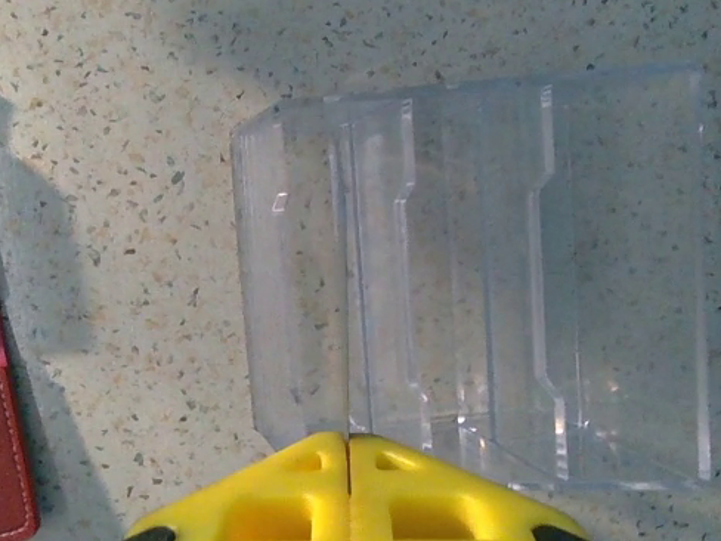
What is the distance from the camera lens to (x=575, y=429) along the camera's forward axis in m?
0.207

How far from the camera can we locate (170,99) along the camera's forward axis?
0.186 metres

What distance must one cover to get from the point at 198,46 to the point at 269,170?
47 millimetres

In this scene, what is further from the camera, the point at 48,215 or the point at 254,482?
the point at 48,215

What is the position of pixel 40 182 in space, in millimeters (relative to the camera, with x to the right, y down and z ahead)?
(-106, -29, 186)

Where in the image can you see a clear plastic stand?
(488, 302)

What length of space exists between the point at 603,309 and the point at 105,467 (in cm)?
18.1

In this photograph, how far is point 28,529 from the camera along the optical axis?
188mm

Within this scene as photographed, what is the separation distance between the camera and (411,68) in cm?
19.0

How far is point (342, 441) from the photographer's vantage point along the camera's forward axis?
0.087 m

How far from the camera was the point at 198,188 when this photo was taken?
190 millimetres

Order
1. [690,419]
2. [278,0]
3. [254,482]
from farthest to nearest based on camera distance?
[690,419] → [278,0] → [254,482]

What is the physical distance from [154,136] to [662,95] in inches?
6.76

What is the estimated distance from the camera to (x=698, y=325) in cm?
20.6

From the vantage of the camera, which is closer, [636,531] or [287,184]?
[287,184]

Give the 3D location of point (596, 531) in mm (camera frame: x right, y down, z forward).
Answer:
(84, 93, 212)

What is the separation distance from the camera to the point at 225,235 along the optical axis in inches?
7.57

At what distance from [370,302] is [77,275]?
99 mm
